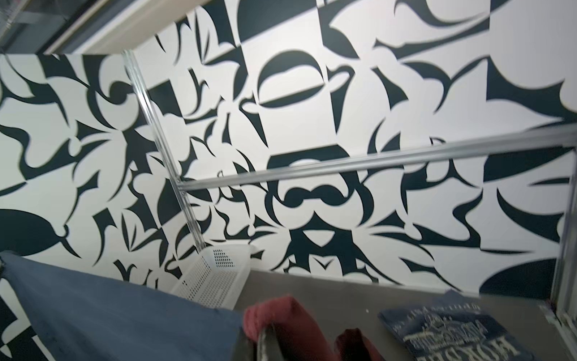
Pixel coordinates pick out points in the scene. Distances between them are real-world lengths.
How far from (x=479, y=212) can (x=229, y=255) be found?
35.18 inches

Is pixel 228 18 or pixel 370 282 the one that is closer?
pixel 228 18

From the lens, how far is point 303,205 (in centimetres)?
88.3

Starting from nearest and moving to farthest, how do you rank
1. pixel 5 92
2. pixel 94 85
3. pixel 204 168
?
1. pixel 5 92
2. pixel 94 85
3. pixel 204 168

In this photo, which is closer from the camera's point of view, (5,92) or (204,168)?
(5,92)

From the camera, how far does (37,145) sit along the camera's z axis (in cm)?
59.6

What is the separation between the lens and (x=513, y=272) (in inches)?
28.16

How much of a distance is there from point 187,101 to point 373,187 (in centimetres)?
70.3

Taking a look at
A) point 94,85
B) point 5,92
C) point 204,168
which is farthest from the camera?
point 204,168

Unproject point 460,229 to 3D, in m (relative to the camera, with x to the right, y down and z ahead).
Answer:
(0.465, 0.128, 0.725)

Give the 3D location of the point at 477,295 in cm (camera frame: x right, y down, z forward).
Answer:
(51.6, 29.9, 72.8)

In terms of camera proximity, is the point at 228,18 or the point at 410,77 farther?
the point at 228,18

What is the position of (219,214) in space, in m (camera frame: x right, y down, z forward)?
(-0.312, 0.143, 1.054)

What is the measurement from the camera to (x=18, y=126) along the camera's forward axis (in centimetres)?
56.0

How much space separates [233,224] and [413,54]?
825 millimetres

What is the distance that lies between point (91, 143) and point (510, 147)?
113.1 centimetres

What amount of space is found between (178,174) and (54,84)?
49.6cm

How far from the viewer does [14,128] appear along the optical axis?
0.554m

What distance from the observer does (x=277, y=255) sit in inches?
40.63

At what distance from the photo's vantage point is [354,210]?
82.0cm

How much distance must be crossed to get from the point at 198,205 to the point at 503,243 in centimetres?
104.5

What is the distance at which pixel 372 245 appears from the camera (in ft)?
2.781

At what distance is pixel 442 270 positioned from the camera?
0.791 metres
